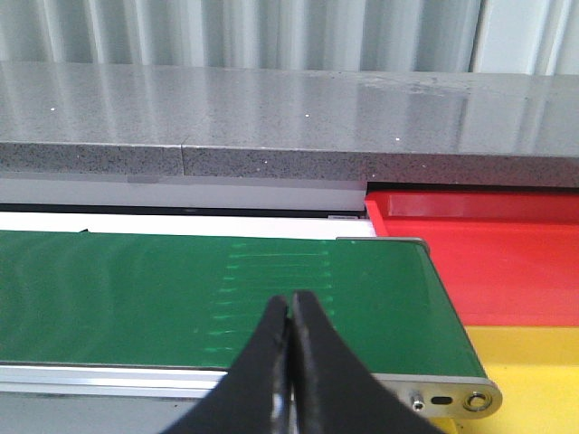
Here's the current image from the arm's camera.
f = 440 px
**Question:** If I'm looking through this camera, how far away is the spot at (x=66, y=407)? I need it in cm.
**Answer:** Approximately 25.8 centimetres.

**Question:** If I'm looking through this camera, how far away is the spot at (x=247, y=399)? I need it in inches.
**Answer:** Approximately 2.7 inches.

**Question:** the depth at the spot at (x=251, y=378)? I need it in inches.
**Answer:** Approximately 3.0 inches.

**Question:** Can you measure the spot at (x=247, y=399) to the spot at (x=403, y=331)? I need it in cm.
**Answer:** Approximately 22.5 centimetres.

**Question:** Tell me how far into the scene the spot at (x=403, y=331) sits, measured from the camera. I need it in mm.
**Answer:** Approximately 276 millimetres.

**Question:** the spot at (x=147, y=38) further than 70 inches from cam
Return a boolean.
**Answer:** False

